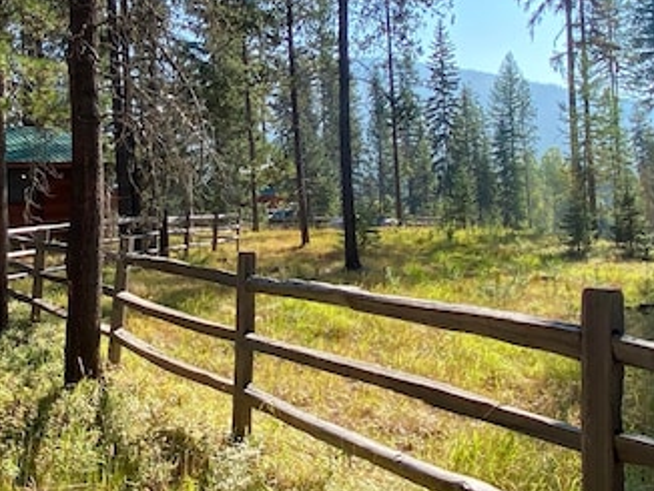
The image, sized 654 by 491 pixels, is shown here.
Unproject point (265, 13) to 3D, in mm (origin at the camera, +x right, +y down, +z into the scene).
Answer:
(-1639, -6224, 20454)

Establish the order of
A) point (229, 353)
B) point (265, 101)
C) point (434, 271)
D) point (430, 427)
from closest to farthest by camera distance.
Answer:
point (430, 427), point (229, 353), point (434, 271), point (265, 101)

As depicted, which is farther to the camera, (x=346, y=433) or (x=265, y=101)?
(x=265, y=101)

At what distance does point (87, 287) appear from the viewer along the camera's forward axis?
6392 millimetres

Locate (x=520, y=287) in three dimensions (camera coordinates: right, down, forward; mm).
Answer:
(3463, 722, 14352)

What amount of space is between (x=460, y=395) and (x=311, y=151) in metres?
50.4

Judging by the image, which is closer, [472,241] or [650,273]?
[650,273]

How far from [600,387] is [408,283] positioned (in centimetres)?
1218

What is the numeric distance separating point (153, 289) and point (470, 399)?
11210 mm

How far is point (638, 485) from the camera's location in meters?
5.31

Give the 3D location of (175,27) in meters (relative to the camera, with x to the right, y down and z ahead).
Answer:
(-1.38, -1.99, 6.97)

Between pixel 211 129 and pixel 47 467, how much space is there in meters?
3.52

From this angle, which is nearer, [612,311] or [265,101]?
[612,311]

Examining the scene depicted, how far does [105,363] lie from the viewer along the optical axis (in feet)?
23.1

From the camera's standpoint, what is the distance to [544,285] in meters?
14.8

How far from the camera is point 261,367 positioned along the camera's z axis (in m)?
8.11

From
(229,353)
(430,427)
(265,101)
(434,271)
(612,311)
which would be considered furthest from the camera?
(265,101)

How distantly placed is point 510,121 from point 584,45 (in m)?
33.5

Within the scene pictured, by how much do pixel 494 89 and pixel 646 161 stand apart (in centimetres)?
1442

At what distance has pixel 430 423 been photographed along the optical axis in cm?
661

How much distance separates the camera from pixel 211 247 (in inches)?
935

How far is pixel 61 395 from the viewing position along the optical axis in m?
6.02

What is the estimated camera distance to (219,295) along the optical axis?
1358 cm
